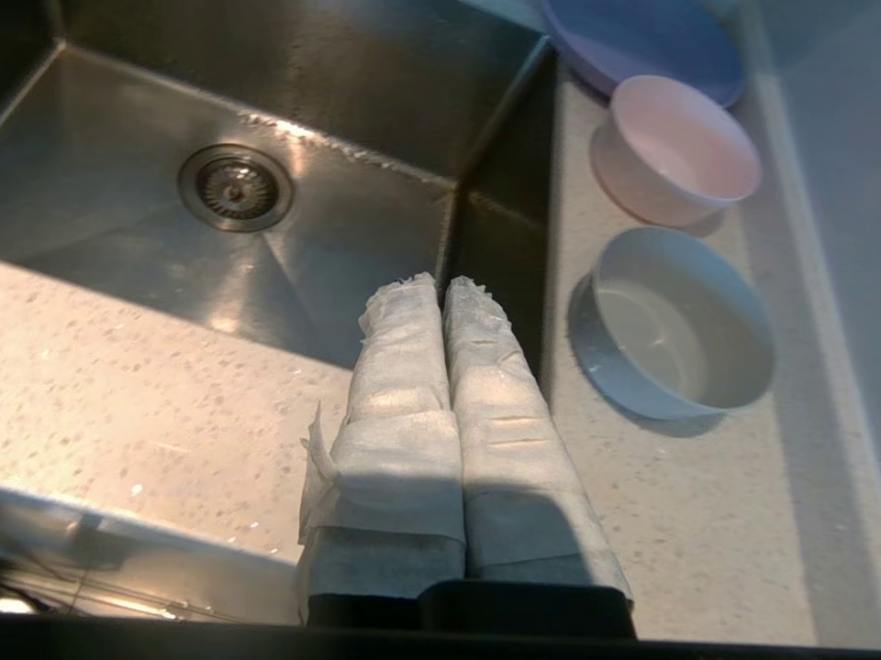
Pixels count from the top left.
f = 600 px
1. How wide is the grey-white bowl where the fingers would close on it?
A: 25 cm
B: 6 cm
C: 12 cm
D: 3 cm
C: 12 cm
